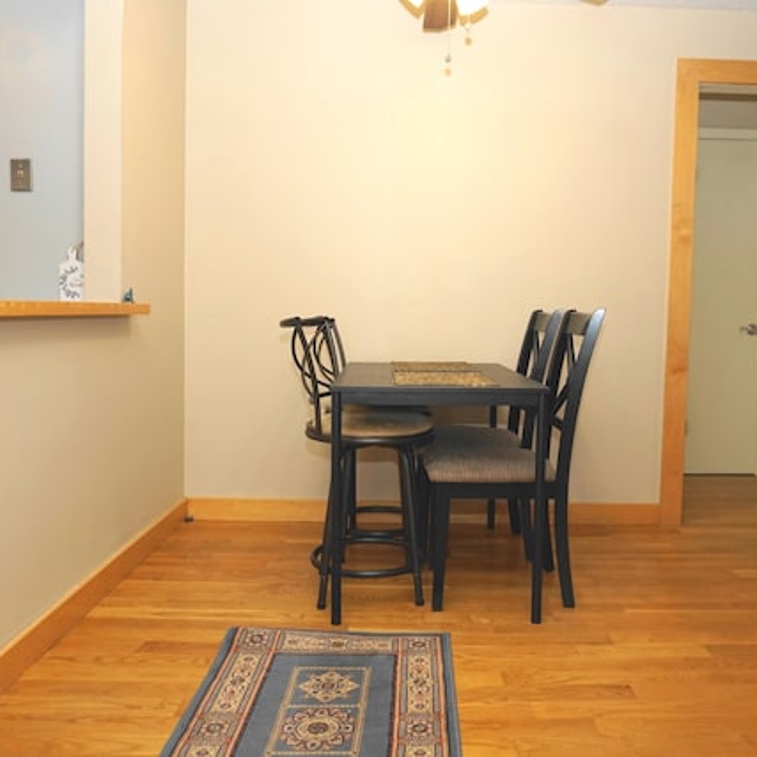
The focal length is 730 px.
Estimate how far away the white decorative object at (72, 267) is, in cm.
272.5
